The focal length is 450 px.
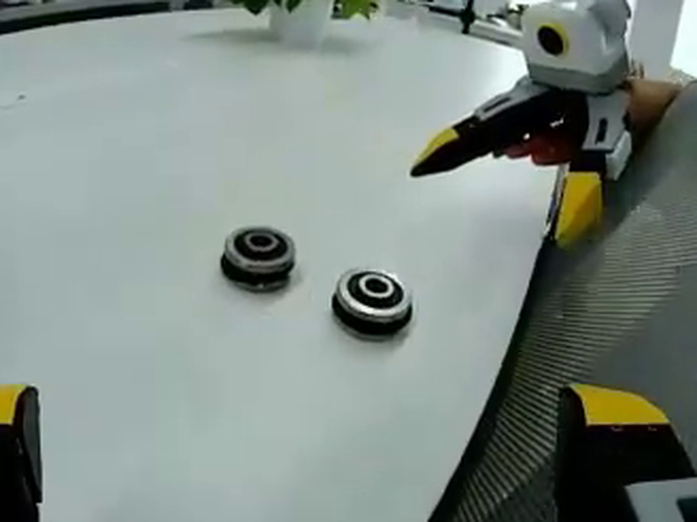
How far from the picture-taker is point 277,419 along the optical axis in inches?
7.37

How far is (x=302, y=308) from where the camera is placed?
0.247 m

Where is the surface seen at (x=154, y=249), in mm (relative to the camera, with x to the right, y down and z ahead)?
(-120, -5, 261)

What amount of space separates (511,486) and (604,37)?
0.897ft

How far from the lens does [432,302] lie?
0.890 feet

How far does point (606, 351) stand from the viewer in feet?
0.678

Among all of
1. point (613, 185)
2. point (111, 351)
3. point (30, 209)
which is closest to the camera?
point (111, 351)

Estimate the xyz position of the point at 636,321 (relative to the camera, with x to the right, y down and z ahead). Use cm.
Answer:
(15.1, 3.8, 20.2)

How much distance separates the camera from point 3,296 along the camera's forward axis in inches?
7.74

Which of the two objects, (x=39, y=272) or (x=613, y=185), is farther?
(x=613, y=185)

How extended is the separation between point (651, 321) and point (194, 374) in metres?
0.224

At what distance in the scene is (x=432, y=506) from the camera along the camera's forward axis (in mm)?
164

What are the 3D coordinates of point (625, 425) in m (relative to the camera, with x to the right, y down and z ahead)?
(0.065, 0.041, 0.087)

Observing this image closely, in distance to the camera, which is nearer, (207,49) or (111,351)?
(111,351)

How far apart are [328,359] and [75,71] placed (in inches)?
23.15

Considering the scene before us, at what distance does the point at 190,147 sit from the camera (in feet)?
1.252

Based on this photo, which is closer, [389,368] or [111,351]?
[111,351]

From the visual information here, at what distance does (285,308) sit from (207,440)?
9.2cm

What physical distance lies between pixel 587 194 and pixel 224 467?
25.8cm

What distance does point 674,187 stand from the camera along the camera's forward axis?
0.772 ft

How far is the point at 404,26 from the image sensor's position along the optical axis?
1.511m

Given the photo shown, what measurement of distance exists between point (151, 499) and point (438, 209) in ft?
0.991

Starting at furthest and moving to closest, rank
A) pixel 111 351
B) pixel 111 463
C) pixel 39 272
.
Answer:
pixel 39 272, pixel 111 351, pixel 111 463
